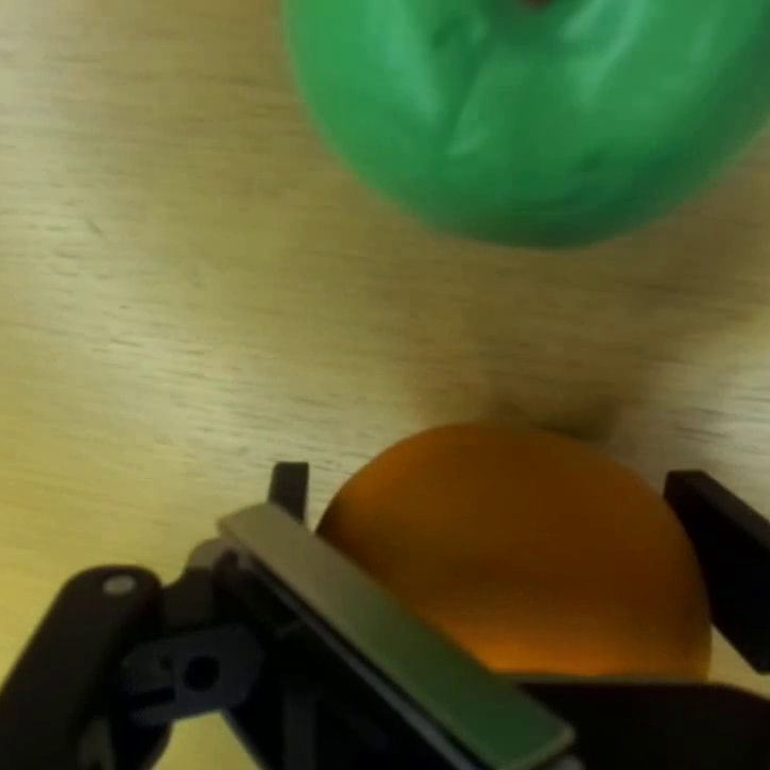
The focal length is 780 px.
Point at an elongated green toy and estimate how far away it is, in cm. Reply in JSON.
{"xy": [538, 119], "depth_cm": 9.3}
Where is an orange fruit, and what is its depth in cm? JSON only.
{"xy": [519, 538], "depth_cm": 11.9}
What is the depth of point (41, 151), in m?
0.192
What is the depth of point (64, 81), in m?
0.181
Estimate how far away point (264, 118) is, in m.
0.174
